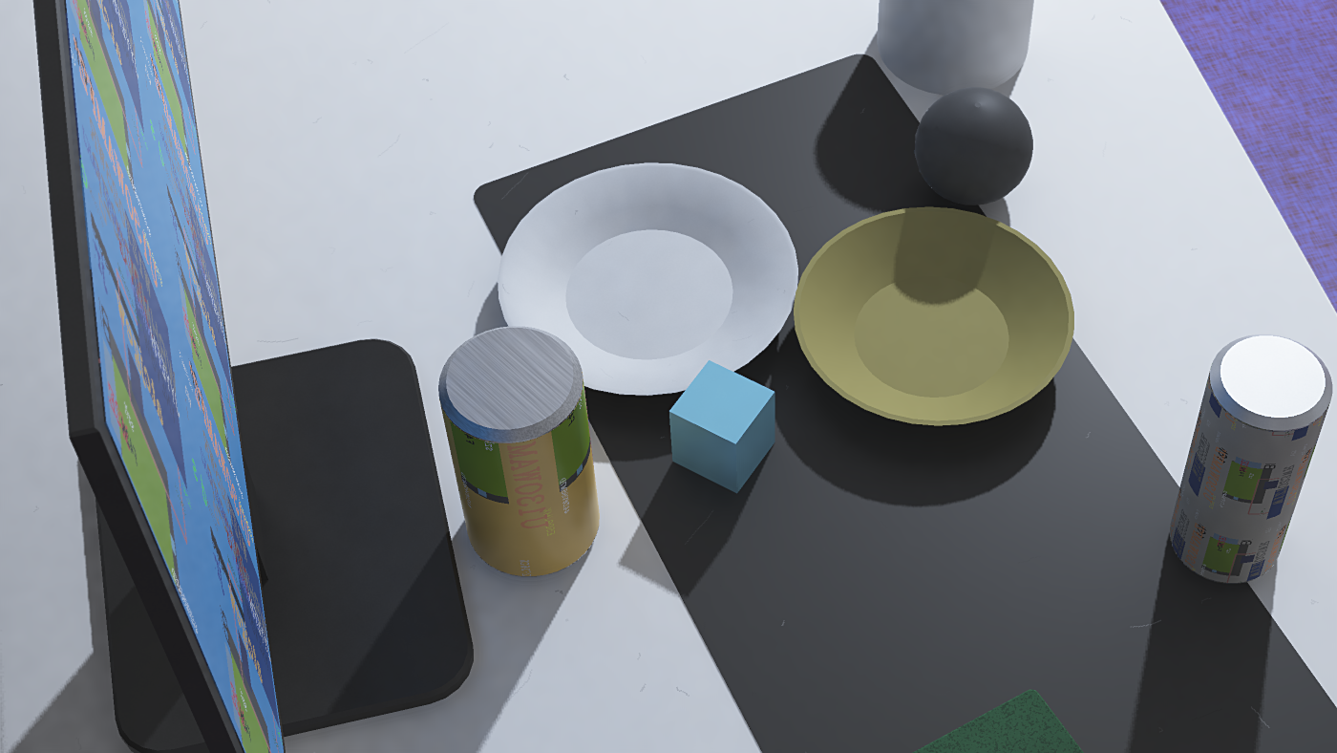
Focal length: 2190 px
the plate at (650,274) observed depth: 118.1 cm
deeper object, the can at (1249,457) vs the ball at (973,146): the ball
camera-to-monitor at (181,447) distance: 74.7 cm
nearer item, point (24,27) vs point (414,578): point (414,578)
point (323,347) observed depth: 116.6 cm
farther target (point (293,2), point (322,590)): point (293,2)
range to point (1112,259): 118.0 cm
